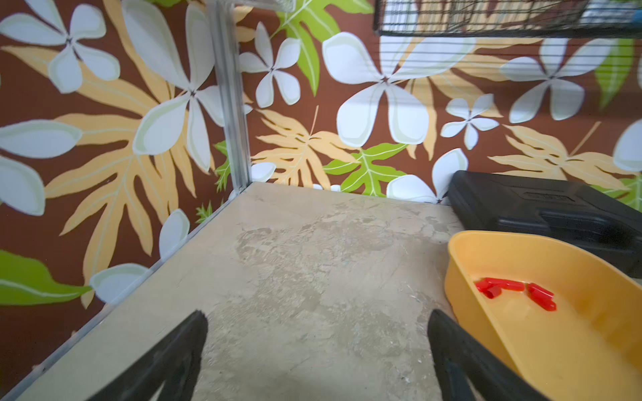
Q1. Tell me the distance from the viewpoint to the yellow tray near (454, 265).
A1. approximately 0.236 metres

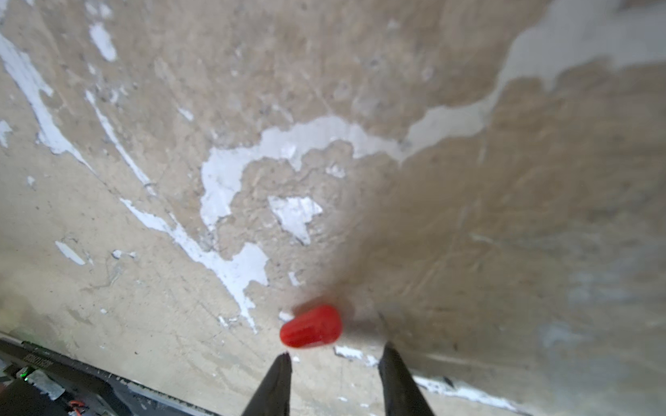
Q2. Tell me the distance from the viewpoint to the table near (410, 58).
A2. approximately 0.051 metres

